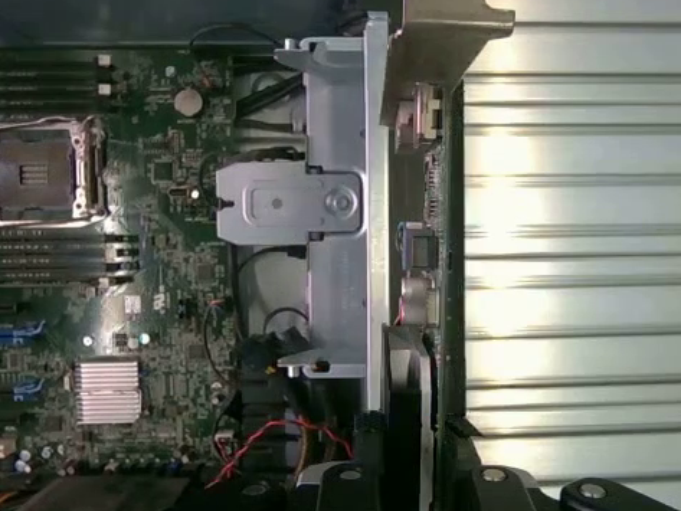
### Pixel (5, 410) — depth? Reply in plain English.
It's 43.2 cm away.

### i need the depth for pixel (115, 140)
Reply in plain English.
Roughly 42.3 cm from the viewpoint.

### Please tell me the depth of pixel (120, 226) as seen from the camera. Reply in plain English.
42.4 cm or so.

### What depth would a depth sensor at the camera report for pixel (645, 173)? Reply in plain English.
Estimated at 39.4 cm.

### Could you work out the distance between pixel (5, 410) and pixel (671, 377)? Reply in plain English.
Roughly 49.0 cm in a straight line.

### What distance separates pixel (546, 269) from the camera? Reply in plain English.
Pixel (546, 269) sits about 40.1 cm away.

